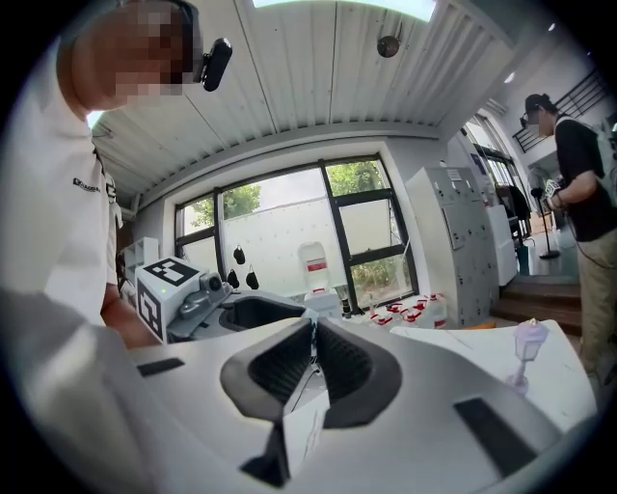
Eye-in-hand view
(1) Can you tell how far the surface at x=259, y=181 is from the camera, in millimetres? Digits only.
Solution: 2075
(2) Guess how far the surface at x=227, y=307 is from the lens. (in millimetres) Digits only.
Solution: 156
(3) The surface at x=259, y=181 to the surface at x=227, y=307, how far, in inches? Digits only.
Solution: 91.2
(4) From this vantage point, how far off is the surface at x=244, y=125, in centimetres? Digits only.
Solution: 141.0
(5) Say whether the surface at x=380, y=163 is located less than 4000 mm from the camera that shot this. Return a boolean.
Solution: True
